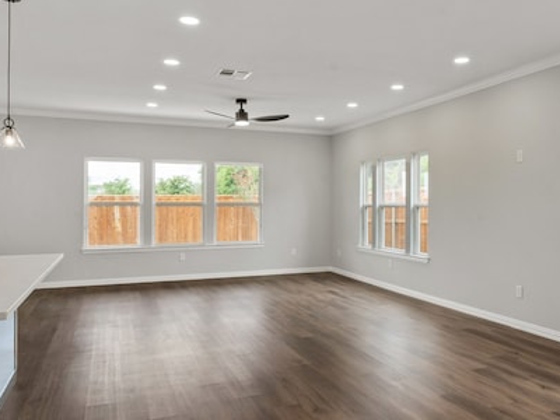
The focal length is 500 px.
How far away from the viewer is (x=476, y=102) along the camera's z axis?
5.62 m

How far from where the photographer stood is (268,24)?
4039mm

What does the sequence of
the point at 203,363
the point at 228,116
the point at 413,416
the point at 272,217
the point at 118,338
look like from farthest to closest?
the point at 272,217
the point at 228,116
the point at 118,338
the point at 203,363
the point at 413,416

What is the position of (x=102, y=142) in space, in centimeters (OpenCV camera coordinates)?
(-278, -107, 846)

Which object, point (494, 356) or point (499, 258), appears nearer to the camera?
point (494, 356)

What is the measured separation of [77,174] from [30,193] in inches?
28.2

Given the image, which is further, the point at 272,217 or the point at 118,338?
the point at 272,217

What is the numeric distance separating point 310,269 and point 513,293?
4.86 m

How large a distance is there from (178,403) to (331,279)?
17.8 feet

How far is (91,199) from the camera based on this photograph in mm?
8434

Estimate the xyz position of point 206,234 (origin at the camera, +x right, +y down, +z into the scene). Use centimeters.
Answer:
(-125, 43, 895)

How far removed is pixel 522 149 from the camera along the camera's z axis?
4.94 meters

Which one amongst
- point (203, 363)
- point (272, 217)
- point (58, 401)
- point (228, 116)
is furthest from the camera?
point (272, 217)

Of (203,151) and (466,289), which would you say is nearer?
(466,289)

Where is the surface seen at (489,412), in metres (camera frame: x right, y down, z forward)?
(1.31, 1.27, 2.97)

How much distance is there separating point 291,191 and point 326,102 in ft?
8.90

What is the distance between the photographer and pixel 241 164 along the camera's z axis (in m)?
9.16

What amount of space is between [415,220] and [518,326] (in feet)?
7.90

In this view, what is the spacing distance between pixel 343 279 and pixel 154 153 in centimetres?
381

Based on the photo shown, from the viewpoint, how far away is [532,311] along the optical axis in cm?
475

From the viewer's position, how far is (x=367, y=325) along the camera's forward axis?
17.5 ft

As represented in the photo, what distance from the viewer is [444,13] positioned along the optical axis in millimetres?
3630

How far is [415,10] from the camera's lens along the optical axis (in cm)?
361
